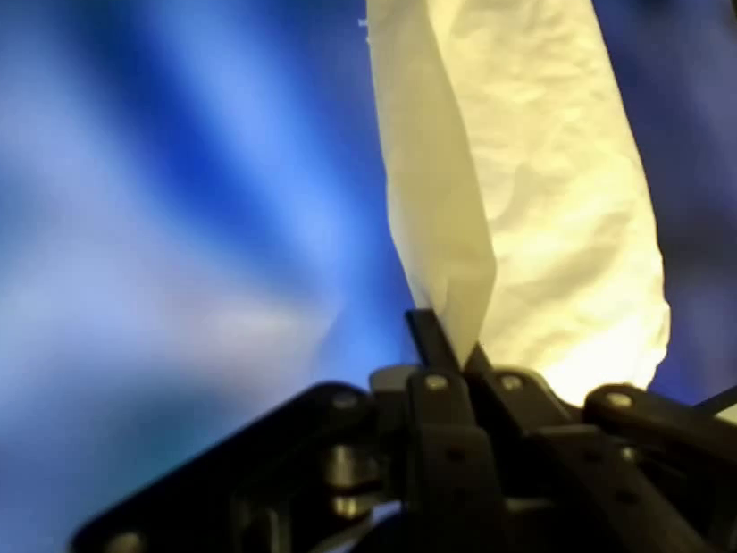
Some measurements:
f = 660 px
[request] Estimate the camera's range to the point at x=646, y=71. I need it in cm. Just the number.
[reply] 25.3
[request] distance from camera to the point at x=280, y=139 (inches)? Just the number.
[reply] 6.5
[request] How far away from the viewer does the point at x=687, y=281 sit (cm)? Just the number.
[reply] 24.7
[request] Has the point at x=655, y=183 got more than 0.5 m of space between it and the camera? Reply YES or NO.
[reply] NO
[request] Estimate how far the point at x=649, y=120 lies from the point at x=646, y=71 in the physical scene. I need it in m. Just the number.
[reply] 0.020
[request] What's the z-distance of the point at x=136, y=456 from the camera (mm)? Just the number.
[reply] 129
